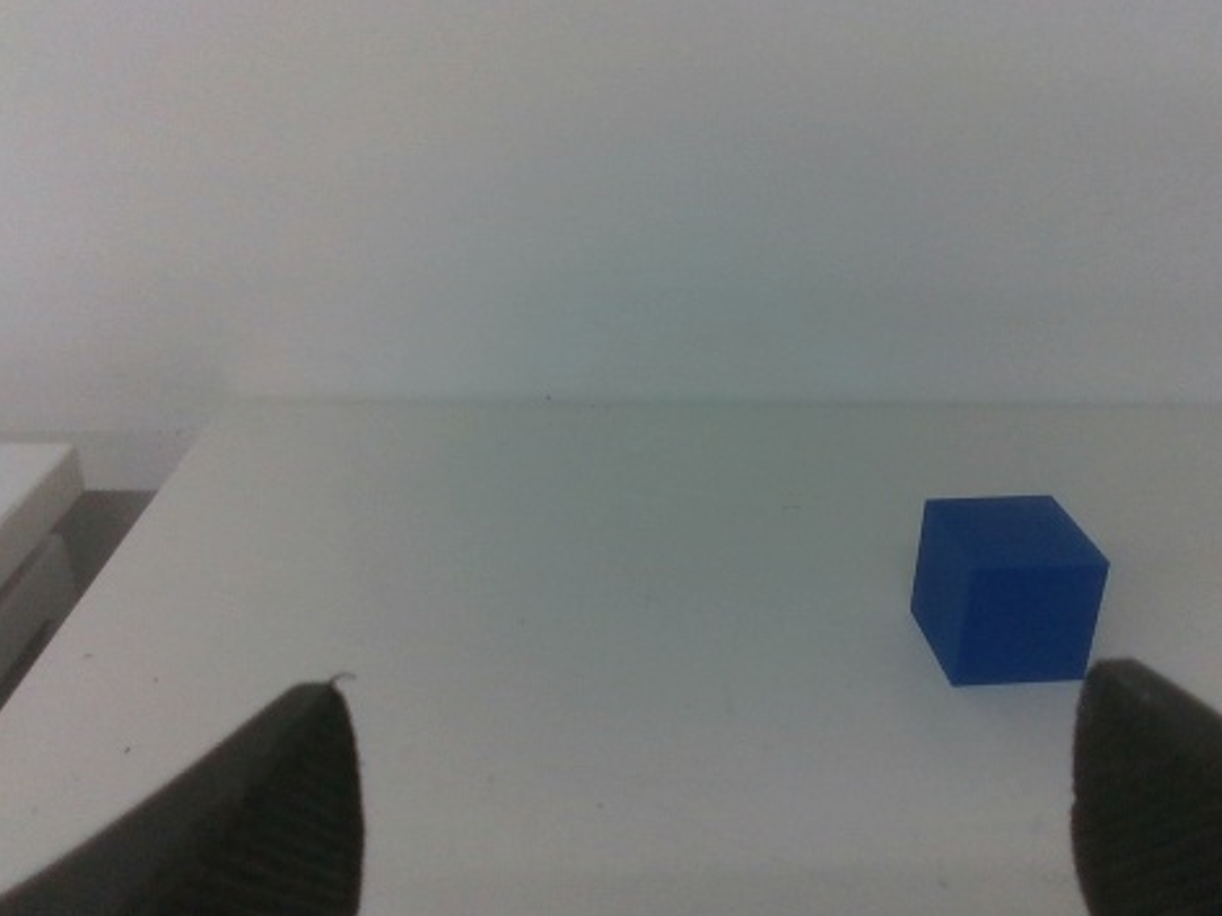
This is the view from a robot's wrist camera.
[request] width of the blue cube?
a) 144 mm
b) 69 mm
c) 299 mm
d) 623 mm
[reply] b) 69 mm
